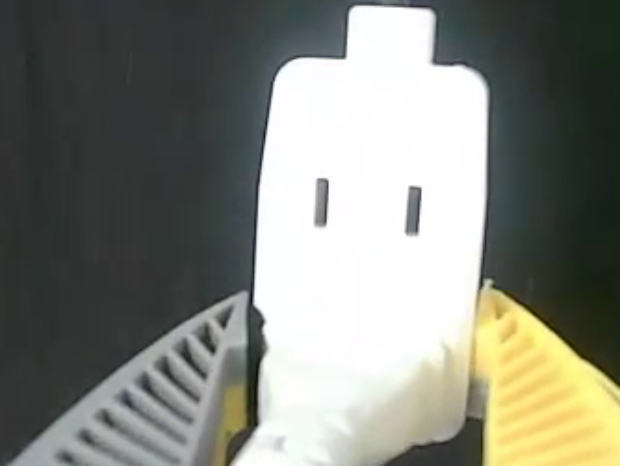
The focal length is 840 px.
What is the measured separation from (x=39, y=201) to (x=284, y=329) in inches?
3.73

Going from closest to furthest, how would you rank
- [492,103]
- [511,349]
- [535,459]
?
[535,459]
[511,349]
[492,103]

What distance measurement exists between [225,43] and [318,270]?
8.7cm

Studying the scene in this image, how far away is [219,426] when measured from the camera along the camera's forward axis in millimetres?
106

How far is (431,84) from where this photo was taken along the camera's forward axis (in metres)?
0.12

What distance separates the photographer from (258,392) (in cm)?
11.5

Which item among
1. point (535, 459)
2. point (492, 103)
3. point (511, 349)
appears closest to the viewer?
point (535, 459)

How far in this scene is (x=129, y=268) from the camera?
188 mm

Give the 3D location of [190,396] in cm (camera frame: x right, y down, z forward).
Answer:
(-1.5, 2.1, 10.8)

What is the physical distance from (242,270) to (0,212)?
5.8cm

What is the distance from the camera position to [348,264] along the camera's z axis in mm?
121

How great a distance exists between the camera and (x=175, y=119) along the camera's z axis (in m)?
0.19

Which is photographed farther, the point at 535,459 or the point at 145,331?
the point at 145,331

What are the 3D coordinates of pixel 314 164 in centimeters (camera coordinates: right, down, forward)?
(0.1, -1.0, 12.4)

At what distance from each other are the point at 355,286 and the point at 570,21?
94mm

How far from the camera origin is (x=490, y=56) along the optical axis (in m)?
0.18

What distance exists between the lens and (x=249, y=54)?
0.19 metres

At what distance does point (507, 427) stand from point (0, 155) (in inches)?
5.50

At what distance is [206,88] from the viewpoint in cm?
19.0

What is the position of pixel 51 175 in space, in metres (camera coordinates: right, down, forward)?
(-0.059, -0.013, 0.194)

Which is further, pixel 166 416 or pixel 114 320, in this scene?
pixel 114 320

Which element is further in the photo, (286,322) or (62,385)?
(62,385)

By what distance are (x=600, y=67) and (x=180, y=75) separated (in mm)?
93
